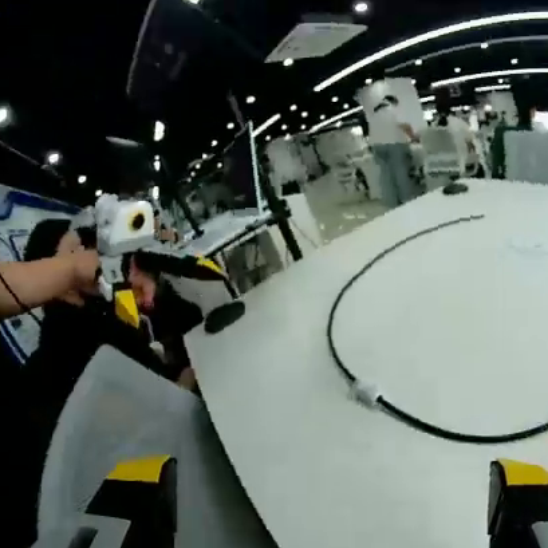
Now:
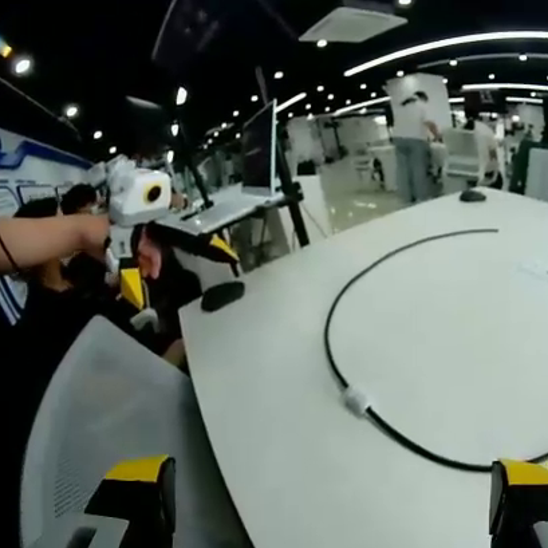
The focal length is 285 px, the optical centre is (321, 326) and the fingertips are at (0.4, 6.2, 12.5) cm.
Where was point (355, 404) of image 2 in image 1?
[366, 397]
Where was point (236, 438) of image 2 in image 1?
[248, 454]
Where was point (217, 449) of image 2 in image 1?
[231, 466]
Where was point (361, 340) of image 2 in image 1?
[363, 338]
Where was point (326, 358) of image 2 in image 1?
[332, 358]
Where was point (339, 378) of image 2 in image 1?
[347, 374]
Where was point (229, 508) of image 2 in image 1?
[256, 521]
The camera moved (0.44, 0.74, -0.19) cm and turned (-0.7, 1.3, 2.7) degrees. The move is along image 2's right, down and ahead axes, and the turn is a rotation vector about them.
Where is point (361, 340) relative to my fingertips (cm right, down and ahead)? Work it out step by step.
Same point in image 1: (363, 338)
Lens distortion: small
Without the rotation = (363, 338) rotated by (0.7, -1.3, -2.7) degrees = (357, 333)
Shift in y = 333 − 340 = -7 px, too small to triangulate
Estimated depth ≈ 38.0 cm
Right of the camera = (x − centre x) × depth ÷ focal length = (361 − 321) × 38.0 ÷ 285 = 5.3 cm
Down from the camera = (y − centre y) × depth ÷ focal length = (340 − 326) × 38.0 ÷ 285 = 1.9 cm
Offset = (right, down, depth) − fingertips = (5.3, 1.9, 38.0) − (0.4, 6.2, 12.5) = (4.9, -4.3, 25.5) cm
Between the fingers? no
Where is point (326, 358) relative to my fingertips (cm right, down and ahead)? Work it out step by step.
Same point in image 1: (332, 358)
Lens distortion: small
Without the rotation = (332, 358) rotated by (0.7, -1.3, -2.7) degrees = (327, 354)
Shift in y = 354 − 358 = -4 px, too small to triangulate
Estimated depth ≈ 36.8 cm
Right of the camera = (x − centre x) × depth ÷ focal length = (326 − 321) × 36.8 ÷ 285 = 0.6 cm
Down from the camera = (y − centre y) × depth ÷ focal length = (358 − 326) × 36.8 ÷ 285 = 4.1 cm
Offset = (right, down, depth) − fingertips = (0.6, 4.1, 36.8) − (0.4, 6.2, 12.5) = (0.2, -2.1, 24.3) cm
Between the fingers? no
